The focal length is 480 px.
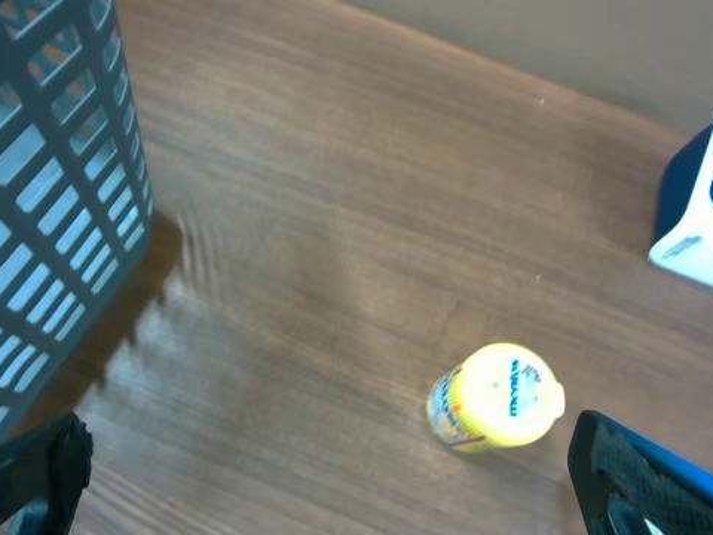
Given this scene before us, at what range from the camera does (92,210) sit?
0.257 metres

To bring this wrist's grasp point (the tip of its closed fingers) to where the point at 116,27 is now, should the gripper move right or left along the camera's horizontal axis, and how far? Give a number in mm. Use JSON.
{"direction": "left", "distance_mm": 103}

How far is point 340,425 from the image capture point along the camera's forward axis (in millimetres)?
343

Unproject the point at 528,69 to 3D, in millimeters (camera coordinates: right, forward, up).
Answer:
(184, 528, 214)

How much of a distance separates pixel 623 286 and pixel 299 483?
0.316 metres

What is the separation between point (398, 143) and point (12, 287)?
0.340 metres

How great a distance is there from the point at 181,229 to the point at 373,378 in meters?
0.196

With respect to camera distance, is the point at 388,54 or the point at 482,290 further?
the point at 388,54

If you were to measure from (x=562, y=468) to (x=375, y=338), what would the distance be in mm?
163

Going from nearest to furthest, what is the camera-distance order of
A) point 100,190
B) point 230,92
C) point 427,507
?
1. point 100,190
2. point 427,507
3. point 230,92

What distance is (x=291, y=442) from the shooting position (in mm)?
334

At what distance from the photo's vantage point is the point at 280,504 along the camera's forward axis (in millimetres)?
316

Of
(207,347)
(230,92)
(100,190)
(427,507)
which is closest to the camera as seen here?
(100,190)

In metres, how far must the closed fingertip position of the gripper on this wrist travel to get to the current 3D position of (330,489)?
0.258

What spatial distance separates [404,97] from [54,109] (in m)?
0.356

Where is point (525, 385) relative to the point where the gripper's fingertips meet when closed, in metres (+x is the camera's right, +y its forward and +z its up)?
(0.100, 0.180, -0.032)

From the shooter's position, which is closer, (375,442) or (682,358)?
(375,442)

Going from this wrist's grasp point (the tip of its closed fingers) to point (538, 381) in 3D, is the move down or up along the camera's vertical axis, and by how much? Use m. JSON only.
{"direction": "down", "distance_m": 0.030}

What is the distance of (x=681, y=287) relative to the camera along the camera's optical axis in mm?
434

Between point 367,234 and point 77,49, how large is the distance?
0.861ft

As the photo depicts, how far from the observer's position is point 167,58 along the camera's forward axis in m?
0.467

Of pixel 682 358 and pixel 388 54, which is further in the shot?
pixel 388 54

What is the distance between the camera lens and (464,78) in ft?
1.671

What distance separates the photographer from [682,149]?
17.97 inches

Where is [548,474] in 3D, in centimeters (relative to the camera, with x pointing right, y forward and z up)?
(13.7, 35.0, -14.8)

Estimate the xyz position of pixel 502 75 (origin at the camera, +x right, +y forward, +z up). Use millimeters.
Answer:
(154, 519, 204)

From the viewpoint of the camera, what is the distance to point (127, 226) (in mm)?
306
